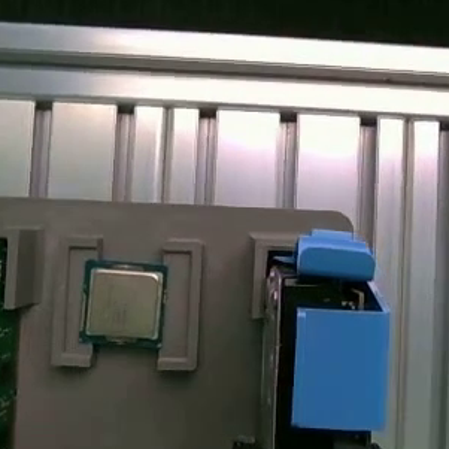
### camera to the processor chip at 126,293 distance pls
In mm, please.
Around 263mm.

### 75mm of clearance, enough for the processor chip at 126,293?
Yes.

